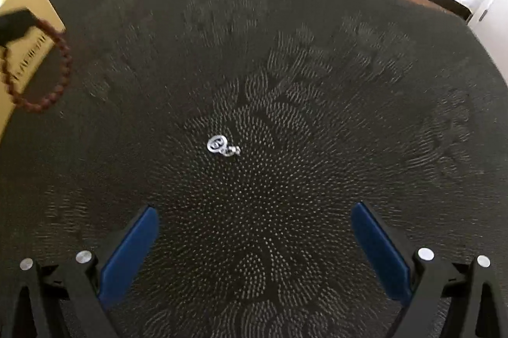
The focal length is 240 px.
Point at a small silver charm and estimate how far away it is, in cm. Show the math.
Pixel: (217, 143)
Opposite edges: (208, 141), (240, 150)
Apparent span = √((240 - 208)² + (150 - 141)²) = 33 px
Actual span ≈ 2.2 cm
Depth = focal length × actual span / apparent span = 240 × 2.2 / 33 = 16.0 cm
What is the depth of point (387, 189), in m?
0.138
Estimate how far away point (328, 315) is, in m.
0.106
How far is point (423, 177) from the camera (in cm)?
14.2
